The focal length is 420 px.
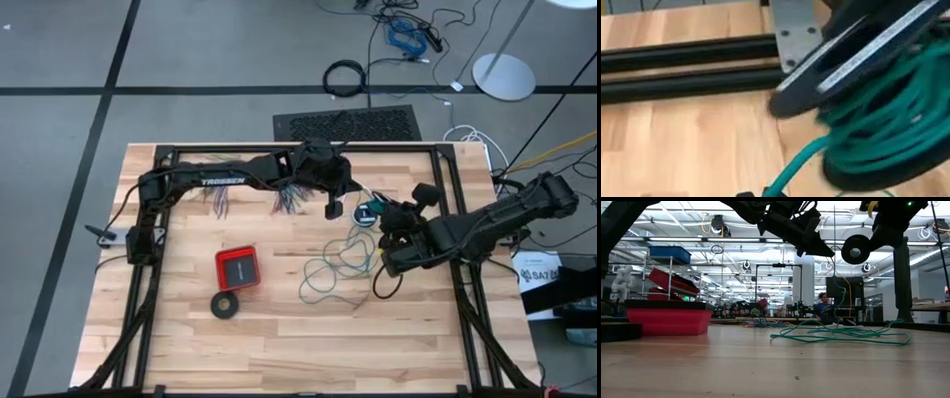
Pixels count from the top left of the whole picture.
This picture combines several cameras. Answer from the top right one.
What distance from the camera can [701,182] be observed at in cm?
36.4

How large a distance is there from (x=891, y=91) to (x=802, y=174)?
25.0 centimetres

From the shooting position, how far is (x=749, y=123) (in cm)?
41.5

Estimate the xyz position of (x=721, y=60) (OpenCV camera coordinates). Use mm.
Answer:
(-63, -42, 475)

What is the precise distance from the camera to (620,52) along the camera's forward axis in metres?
0.474

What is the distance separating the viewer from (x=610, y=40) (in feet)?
1.737

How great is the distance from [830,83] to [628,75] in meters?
0.363

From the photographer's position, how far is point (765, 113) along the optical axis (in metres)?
0.425

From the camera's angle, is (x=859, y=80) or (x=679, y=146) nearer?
(x=859, y=80)

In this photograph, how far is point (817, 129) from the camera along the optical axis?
408 millimetres

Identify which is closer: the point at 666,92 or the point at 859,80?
the point at 859,80

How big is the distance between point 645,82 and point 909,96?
14.17 inches

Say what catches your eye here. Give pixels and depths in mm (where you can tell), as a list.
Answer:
- spool [912,114]: 128 mm
- teal wire [777,188]

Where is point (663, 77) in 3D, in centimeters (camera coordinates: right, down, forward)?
(-12.3, -2.3, 44.2)

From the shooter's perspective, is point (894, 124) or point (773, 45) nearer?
point (894, 124)

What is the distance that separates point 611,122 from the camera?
1.374ft

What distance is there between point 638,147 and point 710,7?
25.7 centimetres

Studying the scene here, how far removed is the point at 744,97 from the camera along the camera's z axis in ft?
1.454
